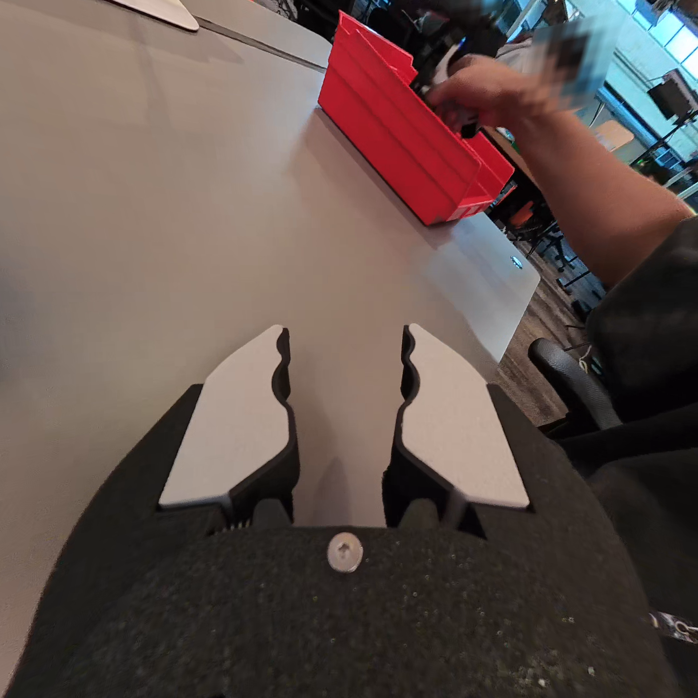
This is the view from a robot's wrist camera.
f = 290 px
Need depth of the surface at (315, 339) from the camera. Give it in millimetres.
222mm
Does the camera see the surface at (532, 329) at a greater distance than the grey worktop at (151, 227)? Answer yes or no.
Yes
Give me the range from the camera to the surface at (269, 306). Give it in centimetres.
21.4cm
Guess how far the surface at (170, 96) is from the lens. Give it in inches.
10.9in
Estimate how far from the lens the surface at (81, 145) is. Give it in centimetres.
19.9cm
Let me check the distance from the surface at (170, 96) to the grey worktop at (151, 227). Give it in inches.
7.1in
